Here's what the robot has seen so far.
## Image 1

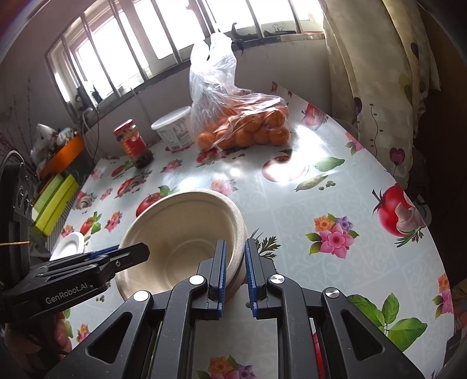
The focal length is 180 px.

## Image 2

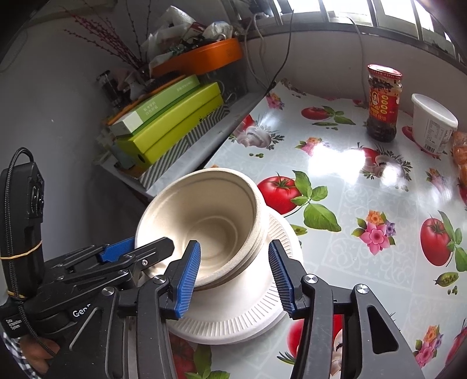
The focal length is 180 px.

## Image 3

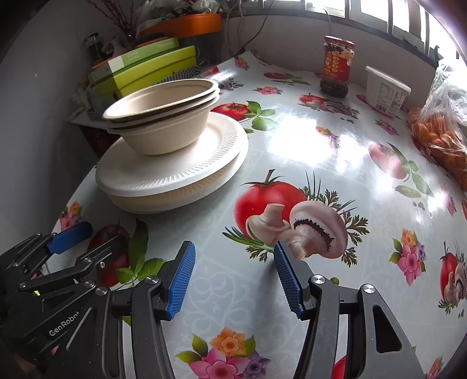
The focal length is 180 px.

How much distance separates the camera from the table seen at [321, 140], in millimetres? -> Its depth is about 201 mm.
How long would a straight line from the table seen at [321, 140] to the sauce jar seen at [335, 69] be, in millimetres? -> It's about 211 mm.
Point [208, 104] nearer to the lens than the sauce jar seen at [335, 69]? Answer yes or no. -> yes
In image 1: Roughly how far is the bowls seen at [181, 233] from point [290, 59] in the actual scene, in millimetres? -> Close to 604 mm.
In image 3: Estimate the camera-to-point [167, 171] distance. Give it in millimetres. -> Point [167, 171] sits about 160 mm away.
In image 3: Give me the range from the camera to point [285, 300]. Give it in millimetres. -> Maybe 106 mm.
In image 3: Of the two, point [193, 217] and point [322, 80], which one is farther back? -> Point [322, 80], I'd say.
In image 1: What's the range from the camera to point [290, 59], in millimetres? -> Maybe 434 mm.
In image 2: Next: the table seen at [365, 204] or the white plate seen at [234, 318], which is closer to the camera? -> It looks like the white plate is nearer.
